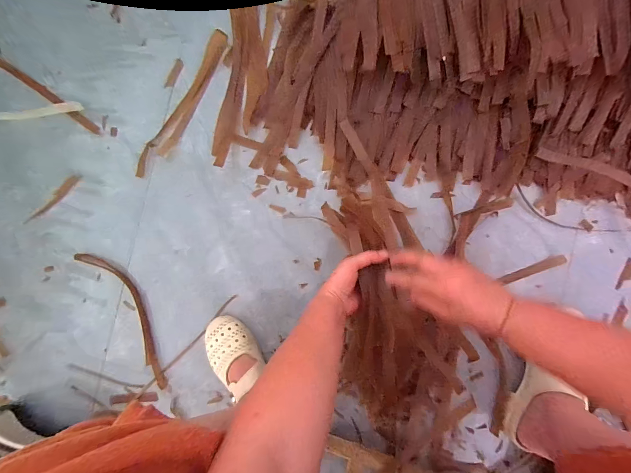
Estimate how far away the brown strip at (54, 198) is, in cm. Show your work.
Opposite edges: (78, 174), (36, 217)
True span ~ 11.6 cm
Apparent span = sqrt((78 - 36)**2 + (217 - 174)**2) = 60 px
Focal length ~ 290 px
Depth = focal length * true span / apparent span = 290 * 11.6 / 60 = 56.1 cm
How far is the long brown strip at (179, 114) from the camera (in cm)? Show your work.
Opposite edges: (226, 35), (140, 178)
True span ~ 32.8 cm
Apparent span = sqrt((226 - 140)**2 + (178 - 35)**2) = 167 px
Depth = focal length * true span / apparent span = 290 * 32.8 / 167 = 57.0 cm
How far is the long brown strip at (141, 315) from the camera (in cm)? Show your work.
Opposite edges: (78, 253), (167, 386)
True span ~ 30.8 cm
Apparent span = sqrt((167 - 78)**2 + (386 - 253)**2) = 160 px
Depth = focal length * true span / apparent span = 290 * 30.8 / 160 = 55.8 cm
